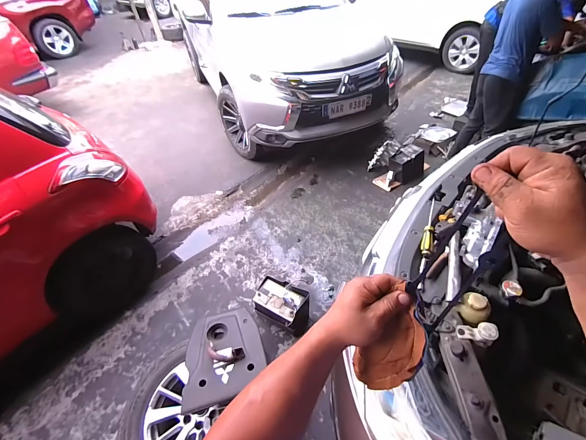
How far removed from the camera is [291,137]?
266.6cm

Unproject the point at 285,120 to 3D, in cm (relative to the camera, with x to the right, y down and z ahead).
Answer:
(-5.9, -87.4, 256.8)

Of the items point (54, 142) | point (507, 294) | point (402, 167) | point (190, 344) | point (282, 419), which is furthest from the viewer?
point (402, 167)

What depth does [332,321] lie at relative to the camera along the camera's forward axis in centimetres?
38.2

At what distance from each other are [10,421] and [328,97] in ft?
9.39

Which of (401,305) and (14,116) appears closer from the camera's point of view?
(401,305)

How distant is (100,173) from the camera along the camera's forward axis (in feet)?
5.91

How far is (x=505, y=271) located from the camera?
76.8cm

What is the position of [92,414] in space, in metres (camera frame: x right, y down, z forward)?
(-1.049, 1.025, 1.641)

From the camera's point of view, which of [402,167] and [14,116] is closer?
[14,116]

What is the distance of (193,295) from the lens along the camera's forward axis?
2131 millimetres

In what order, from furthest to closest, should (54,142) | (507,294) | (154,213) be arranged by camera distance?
(154,213)
(54,142)
(507,294)

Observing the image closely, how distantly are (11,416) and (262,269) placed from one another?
1.54 metres

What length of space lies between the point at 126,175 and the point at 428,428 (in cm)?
206.1

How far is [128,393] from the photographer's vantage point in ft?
5.62

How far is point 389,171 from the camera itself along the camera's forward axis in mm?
2749

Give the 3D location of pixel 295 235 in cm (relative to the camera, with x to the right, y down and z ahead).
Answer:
(3.2, 12.2, 243.3)

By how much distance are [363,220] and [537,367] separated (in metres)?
1.78

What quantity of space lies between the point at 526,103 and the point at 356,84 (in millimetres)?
1329

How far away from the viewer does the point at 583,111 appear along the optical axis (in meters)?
1.91

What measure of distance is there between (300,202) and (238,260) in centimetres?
80.0

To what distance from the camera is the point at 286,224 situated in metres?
2.52

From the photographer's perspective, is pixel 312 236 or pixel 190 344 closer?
pixel 190 344
